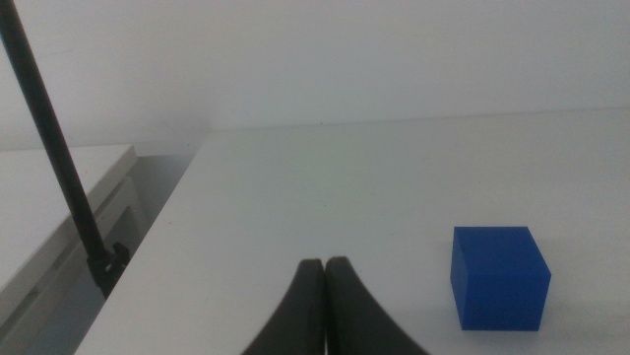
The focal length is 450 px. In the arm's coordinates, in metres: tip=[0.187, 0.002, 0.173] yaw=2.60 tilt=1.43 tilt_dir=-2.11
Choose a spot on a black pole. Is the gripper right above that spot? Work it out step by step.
Black pole: at (59, 157)
Going straight down, the gripper lands: below the image
Gap right in the image ≈ -0.240 m
Gap up in the image ≈ 0.278 m
Image right, in the arm's axes = (cos(yaw), sin(yaw)) = (cos(2.60), sin(2.60)) = (-0.857, 0.516)
Image up, in the arm's axes = (-sin(yaw), cos(yaw)) = (-0.516, -0.857)
Move = gap right × image right + gap up × image up = -0.240 × (-0.857, 0.516) + 0.278 × (-0.516, -0.857) = (0.062, -0.362) m
Target = tip + move = (0.187, 0.002) + (0.062, -0.362) = (0.249, -0.360) m
Distance to move = √(0.062² + (-0.362)²) = 0.367 m
Lined up (within 0.02 m)? 0.367 ≥ 0.02, so no
